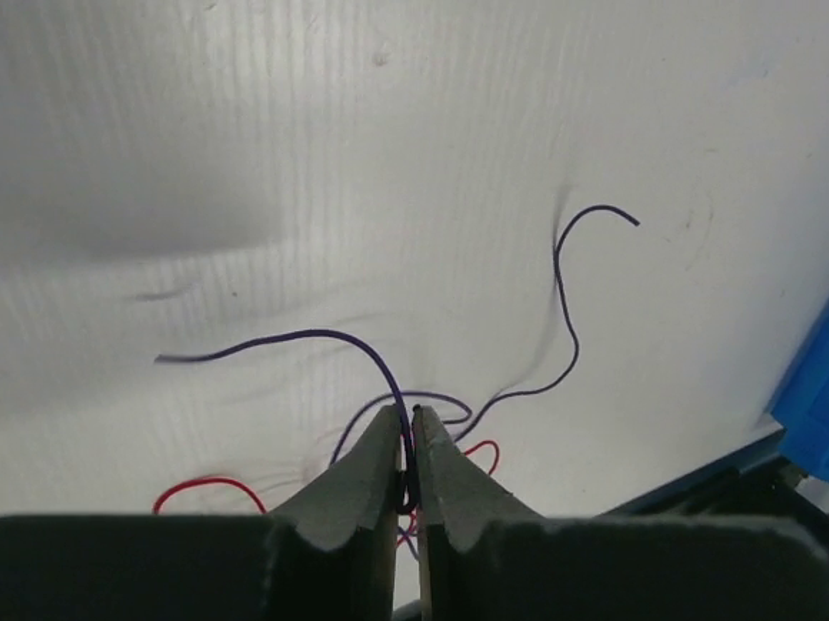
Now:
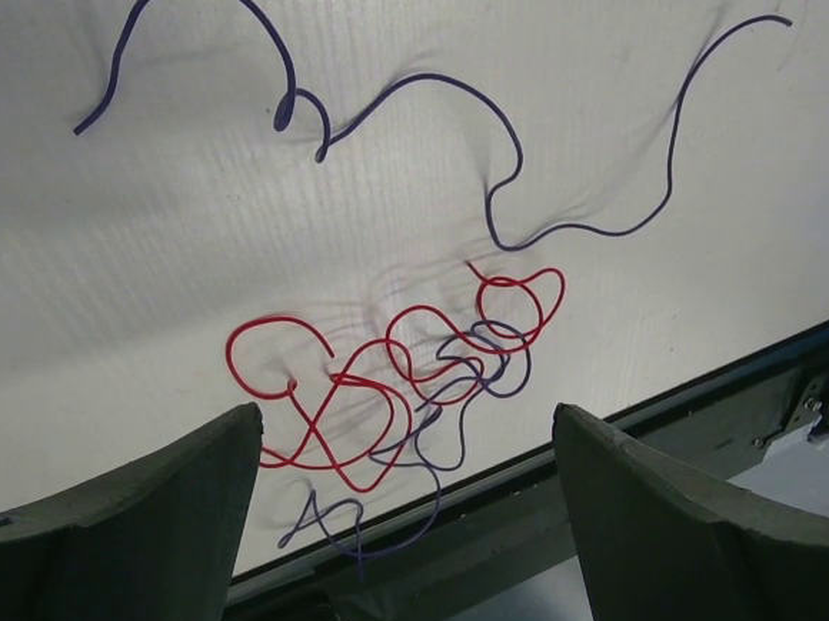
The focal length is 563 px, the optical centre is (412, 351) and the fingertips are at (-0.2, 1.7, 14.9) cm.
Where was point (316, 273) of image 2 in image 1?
[259, 439]
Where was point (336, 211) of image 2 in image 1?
[291, 403]
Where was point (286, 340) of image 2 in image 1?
[216, 500]
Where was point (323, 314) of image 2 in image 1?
[259, 474]
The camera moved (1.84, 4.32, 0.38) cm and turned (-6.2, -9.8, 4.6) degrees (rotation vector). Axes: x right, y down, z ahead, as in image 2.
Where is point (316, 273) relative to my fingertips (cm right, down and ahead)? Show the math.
Match in image 1: (259, 439)
Lens distortion: small
Without the rotation = (259, 439) rotated by (6.2, 9.8, -4.6) degrees = (365, 383)
Disparity in y = 383 - 273 = 110 px
Pixels from centre = 383 - 351 = 32 px
Depth = (focal length * move down - pixels from centre * move ahead) / disparity = (563 * 4.32 - 32 * 0.38) / 110 = (2432.16 - 12.16) / 110 = 2420 / 110 = 22.0 cm
Right of the camera = (x - centre x) * depth / focal length = (316 - 412) * 22.0 / 563 = -3.8 cm
Down from the camera = (y - centre y) * depth / focal length = (273 - 351) * 22.0 / 563 = -3.0 cm
From the fingertips = (right, down, depth) - fingertips = (-3.8, -3.0, 22.0) - (-0.2, 1.7, 14.9) = (-3.6, -4.7, 7.1) cm
If I closed now, would that point be between the fingertips? no
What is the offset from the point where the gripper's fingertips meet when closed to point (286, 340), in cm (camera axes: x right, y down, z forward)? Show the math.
Match in image 1: (216, 500)
Lens distortion: small
Without the rotation = (216, 500) rotated by (6.2, 9.8, -4.6) degrees = (331, 442)
Disparity in y = 442 - 340 = 102 px
Pixels from centre = 442 - 351 = 91 px
Depth = (focal length * move down - pixels from centre * move ahead) / disparity = (563 * 4.32 - 91 * 0.38) / 102 = (2432.16 - 34.58) / 102 = 2397.58 / 102 = 23.5 cm
Right of the camera = (x - centre x) * depth / focal length = (286 - 412) * 23.5 / 563 = -5.3 cm
Down from the camera = (y - centre y) * depth / focal length = (340 - 351) * 23.5 / 563 = -0.5 cm
From the fingertips = (right, down, depth) - fingertips = (-5.3, -0.5, 23.5) - (-0.2, 1.7, 14.9) = (-5.1, -2.2, 8.6) cm
If I closed now, would that point be between the fingertips? no
